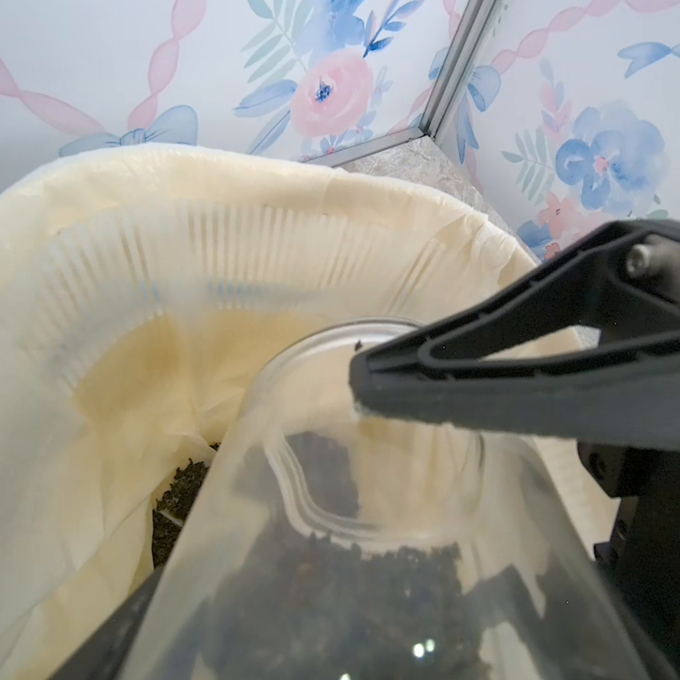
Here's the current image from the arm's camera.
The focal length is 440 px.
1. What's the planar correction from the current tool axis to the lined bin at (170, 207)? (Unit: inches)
left: 3.7 inches and up: 1.9 inches
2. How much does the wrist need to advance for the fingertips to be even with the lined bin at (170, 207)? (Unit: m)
approximately 0.138 metres
